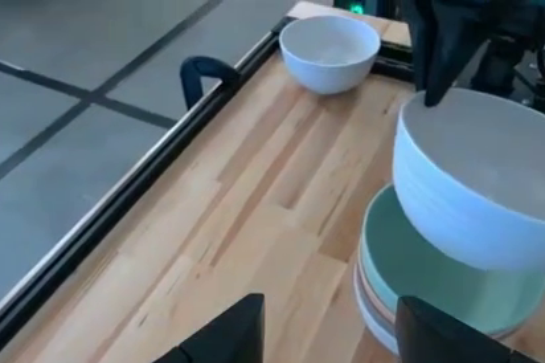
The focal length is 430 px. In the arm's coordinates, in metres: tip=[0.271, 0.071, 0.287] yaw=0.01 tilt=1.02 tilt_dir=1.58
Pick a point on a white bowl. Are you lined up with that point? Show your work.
White bowl: pixel (508, 179)
Going straight down, the gripper lands: below the image
Offset right in the image ≈ 0.146 m
Offset up in the image ≈ 0.181 m
Image right, in the arm's axes = (cos(yaw), sin(yaw)) = (cos(0.01), sin(0.01)) = (1.000, 0.010)
Image up, in the arm's axes = (-sin(yaw), cos(yaw)) = (-0.010, 1.000)
Move = offset right * image right + offset up * image up = 0.146 * (1.000, 0.010) + 0.181 * (-0.010, 1.000) = (0.144, 0.182) m
New position = tip + move = (0.271, 0.071) + (0.144, 0.182) = (0.415, 0.253) m
Distance to move = sqrt(0.144^2 + 0.182^2) = 0.232 m
Lined up (within 0.02 m)? 0.232 >= 0.02, so no
